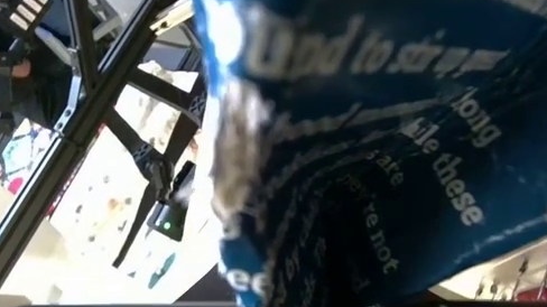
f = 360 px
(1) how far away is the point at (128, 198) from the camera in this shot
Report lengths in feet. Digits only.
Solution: 8.6
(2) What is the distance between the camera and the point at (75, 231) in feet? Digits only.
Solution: 8.8
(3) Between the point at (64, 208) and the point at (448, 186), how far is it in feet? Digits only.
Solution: 10.5
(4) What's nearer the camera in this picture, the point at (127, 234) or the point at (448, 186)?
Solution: point at (448, 186)
